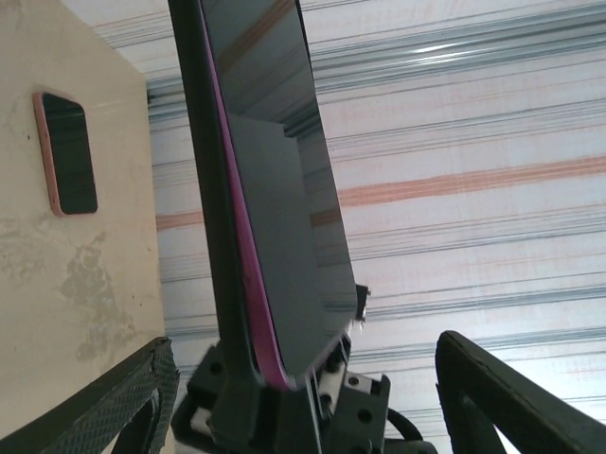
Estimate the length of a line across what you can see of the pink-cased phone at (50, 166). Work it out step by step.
Physical size ~ 14.5 cm
Edges: (37, 92), (60, 215)
Apparent size = sqrt((60 - 37)**2 + (215 - 92)**2) = 125 px
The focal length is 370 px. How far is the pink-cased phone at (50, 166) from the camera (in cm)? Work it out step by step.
Depth = focal length * physical size / apparent size = 370 * 14.5 / 125 = 42.9 cm
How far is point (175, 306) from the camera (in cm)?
73.2
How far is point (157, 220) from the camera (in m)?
0.749
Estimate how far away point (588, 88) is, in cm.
67.6
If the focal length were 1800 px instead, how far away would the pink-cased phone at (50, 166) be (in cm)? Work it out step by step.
Depth = focal length * physical size / apparent size = 1800 * 14.5 / 125 = 208.8 cm
